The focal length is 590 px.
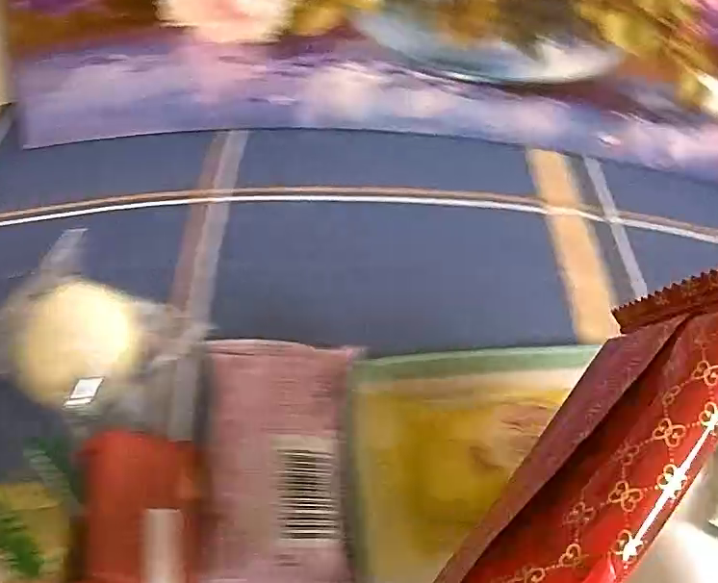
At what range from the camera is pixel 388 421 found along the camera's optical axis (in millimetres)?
230

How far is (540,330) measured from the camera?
293 millimetres

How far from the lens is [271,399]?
223mm

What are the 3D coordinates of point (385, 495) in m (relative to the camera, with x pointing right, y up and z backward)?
(0.009, -0.077, -0.213)

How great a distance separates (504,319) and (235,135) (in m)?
0.213

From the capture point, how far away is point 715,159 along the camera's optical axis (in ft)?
1.251

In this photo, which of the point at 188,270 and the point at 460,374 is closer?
the point at 460,374

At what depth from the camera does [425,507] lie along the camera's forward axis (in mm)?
202

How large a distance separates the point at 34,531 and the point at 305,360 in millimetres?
134

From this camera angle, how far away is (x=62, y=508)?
20.9cm

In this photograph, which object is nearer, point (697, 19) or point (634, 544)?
point (634, 544)

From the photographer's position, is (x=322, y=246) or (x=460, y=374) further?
(x=322, y=246)

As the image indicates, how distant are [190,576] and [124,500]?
0.123ft

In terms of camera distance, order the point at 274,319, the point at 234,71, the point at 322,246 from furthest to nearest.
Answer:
the point at 234,71
the point at 322,246
the point at 274,319

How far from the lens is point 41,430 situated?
249 millimetres

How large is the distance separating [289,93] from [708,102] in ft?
0.926

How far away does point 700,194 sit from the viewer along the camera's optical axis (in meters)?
0.383

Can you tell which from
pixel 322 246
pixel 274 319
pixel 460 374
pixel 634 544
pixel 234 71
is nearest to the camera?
pixel 634 544

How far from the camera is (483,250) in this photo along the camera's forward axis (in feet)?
1.064

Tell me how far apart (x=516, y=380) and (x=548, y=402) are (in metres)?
0.038

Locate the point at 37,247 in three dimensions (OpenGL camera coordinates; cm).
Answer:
(-19.2, 3.7, -31.8)

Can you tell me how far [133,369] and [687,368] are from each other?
0.731 feet

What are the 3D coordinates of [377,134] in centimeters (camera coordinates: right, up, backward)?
(1.0, 10.6, -38.4)
